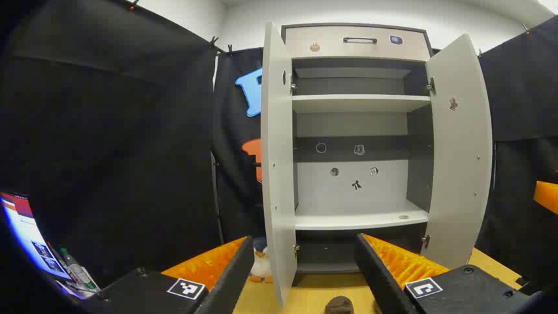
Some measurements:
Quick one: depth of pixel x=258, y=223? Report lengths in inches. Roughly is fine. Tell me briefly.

The z-distance from the camera to pixel x=258, y=223 is 51 in.

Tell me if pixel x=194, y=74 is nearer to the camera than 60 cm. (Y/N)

N.

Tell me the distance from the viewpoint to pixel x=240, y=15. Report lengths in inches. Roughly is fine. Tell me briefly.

Pixel x=240, y=15 has a depth from the camera of 60 in.

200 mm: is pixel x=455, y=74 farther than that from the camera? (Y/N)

Y.

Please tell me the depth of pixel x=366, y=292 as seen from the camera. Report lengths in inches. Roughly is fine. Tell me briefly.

Pixel x=366, y=292 is at a depth of 22 in.

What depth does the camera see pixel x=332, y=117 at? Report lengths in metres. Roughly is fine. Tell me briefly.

In this image, the depth of pixel x=332, y=117 is roughly 0.90 m.

